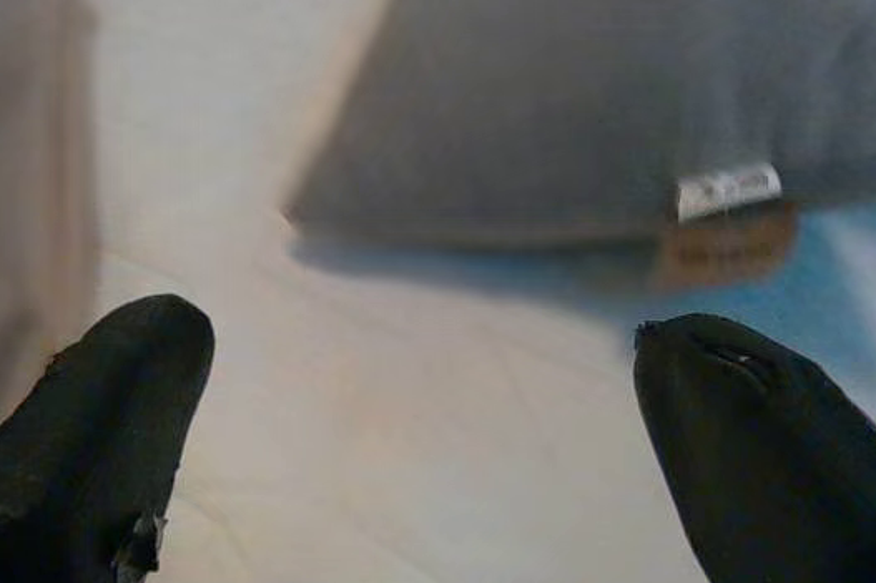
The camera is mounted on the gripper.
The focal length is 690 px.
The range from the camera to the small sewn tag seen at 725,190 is 22.7 centimetres.
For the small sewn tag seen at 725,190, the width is 1.4 centimetres.
